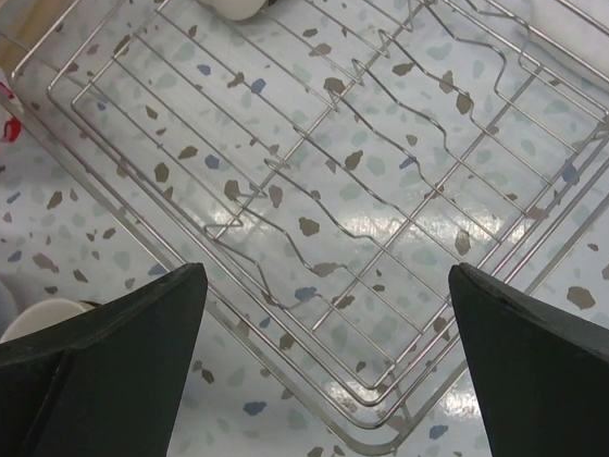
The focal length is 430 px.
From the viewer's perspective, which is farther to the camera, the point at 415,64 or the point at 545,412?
the point at 415,64

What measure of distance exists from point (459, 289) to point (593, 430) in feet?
0.24

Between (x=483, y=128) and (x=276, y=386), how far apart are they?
0.27m

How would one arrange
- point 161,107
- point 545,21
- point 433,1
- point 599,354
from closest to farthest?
1. point 599,354
2. point 545,21
3. point 433,1
4. point 161,107

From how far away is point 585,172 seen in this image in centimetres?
32.8

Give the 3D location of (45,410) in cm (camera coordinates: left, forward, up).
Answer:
(4.2, 7.1, -2.9)

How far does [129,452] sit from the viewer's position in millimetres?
99

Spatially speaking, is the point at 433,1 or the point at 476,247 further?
the point at 433,1

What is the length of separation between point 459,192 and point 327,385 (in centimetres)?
19.2

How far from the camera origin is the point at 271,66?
394 mm

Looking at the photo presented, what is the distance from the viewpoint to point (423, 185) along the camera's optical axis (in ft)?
1.16

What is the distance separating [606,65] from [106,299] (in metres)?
0.47

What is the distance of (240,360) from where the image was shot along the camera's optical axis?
14.36 inches

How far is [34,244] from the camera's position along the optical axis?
1.373 ft

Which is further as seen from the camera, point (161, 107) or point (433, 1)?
point (161, 107)

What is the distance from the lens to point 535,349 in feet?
0.28

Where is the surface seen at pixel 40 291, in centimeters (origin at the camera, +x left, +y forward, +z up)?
(24.5, 41.0, -5.8)

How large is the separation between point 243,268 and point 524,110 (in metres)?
0.27

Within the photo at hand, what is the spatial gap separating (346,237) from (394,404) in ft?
0.45

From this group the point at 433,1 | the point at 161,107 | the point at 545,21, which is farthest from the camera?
the point at 161,107

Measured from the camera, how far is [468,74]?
35.7 cm

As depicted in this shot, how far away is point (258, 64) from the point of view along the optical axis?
15.63 inches

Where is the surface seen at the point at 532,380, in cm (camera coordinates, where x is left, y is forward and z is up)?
(-4.8, 8.8, -3.2)
